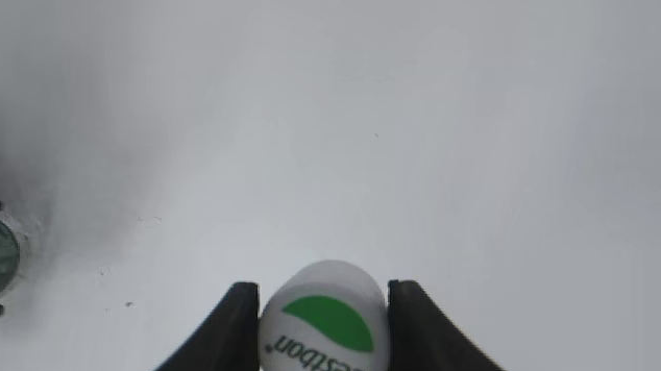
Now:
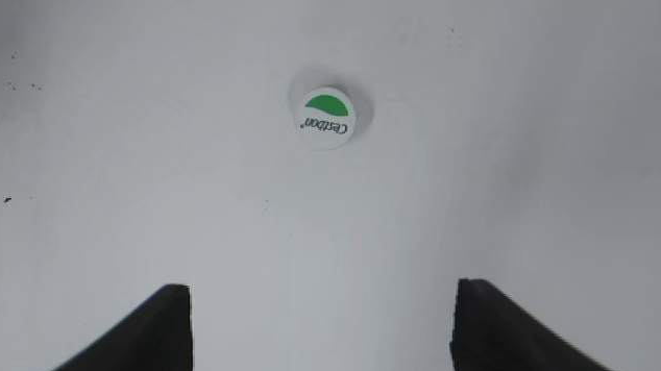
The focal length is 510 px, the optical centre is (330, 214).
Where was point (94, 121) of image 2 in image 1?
[204, 244]
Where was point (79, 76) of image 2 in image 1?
[195, 212]
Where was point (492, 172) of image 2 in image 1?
[506, 274]
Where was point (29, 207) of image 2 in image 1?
[149, 312]
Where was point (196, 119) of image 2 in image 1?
[283, 241]
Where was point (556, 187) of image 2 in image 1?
[553, 284]
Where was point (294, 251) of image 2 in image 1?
hidden
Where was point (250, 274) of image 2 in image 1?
hidden
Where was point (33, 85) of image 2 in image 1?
[159, 219]
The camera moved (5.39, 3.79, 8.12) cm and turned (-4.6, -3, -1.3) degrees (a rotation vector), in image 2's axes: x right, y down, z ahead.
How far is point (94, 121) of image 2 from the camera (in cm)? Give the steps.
In image 1: (204, 244)
Lens distortion: small
Corrected for the turn = (204, 244) rotated by (4.6, 3, 1.3) degrees = (232, 200)
Shift in x = 232 − 94 = 138 px
Pixels from centre = 232 − 330 = -98 px
Depth = (focal length × move right − pixels from centre × move ahead) ÷ shift = (510 × 5.39 − (-98) × 8.12) ÷ 138 = (2748.9 − (-795.76)) ÷ 138 = 3544.66 ÷ 138 = 25.7 cm
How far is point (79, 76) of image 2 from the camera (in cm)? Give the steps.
In image 1: (195, 212)
Lens distortion: small
Corrected for the turn = (195, 212) rotated by (4.6, 3, 1.3) degrees = (223, 168)
Shift in x = 223 − 79 = 144 px
Pixels from centre = 223 − 330 = -107 px
Depth = (focal length × move right − pixels from centre × move ahead) ÷ shift = (510 × 5.39 − (-107) × 8.12) ÷ 144 = (2748.9 − (-868.84)) ÷ 144 = 3617.74 ÷ 144 = 25.1 cm
